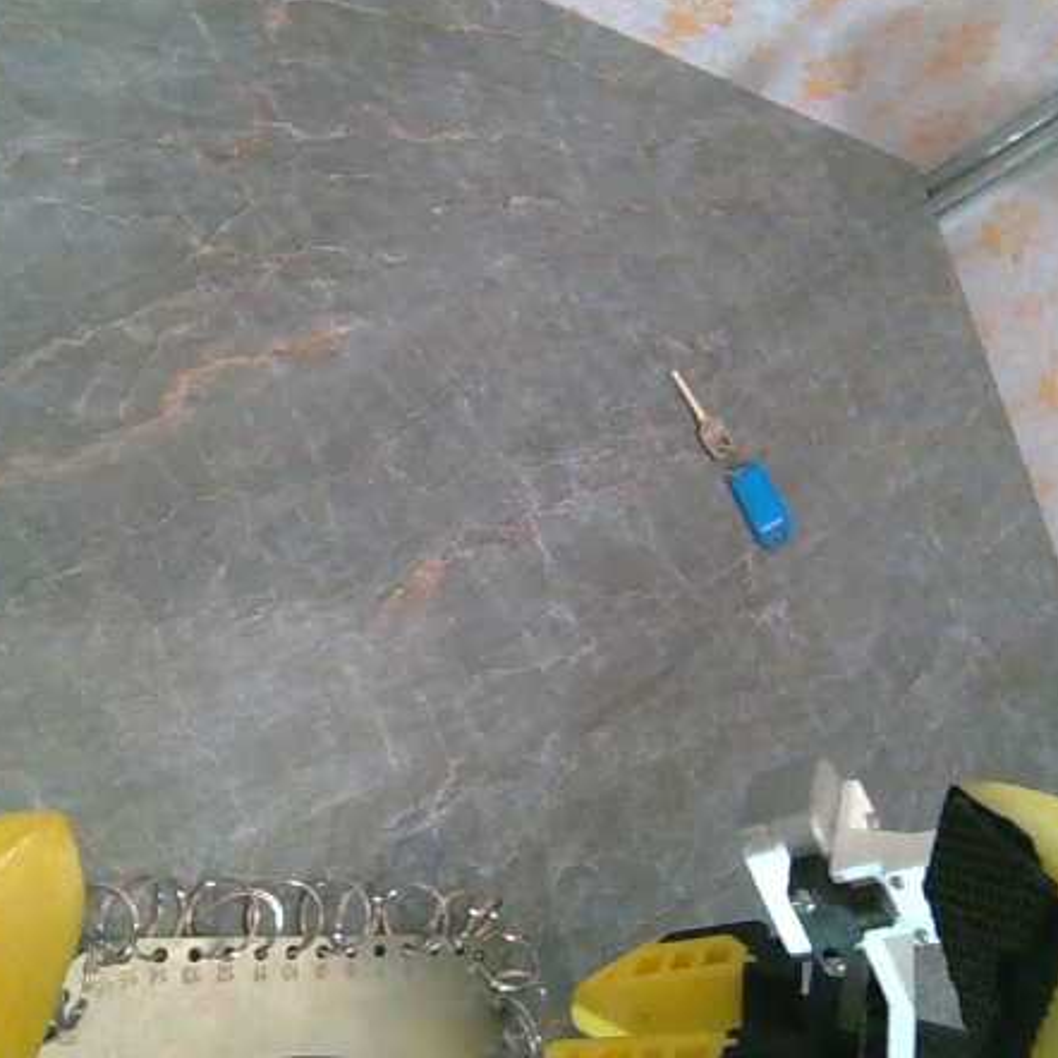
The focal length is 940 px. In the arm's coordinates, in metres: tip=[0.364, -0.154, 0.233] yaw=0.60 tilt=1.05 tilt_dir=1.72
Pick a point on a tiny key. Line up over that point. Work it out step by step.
Tiny key: pixel (752, 499)
Going straight down, the gripper lands at: (21, 896)
Error right in the picture ≈ 0.313 m
Error up in the picture ≈ 0.197 m
Picture right, in the arm's axes = (cos(yaw), sin(yaw)) = (cos(0.60), sin(0.60)) = (0.825, 0.565)
Picture up, in the arm's axes = (-sin(yaw), cos(yaw)) = (-0.565, 0.825)
Move = error right × picture right + error up × picture up = 0.313 × (0.825, 0.565) + 0.197 × (-0.565, 0.825) = (0.147, 0.339) m
Target = tip + move = (0.364, -0.154) + (0.147, 0.339) = (0.511, 0.185) m
Length of the move = √(0.147² + 0.339²) = 0.369 m
Lined up already (within 0.02 m)? 0.369 ≥ 0.02, so no
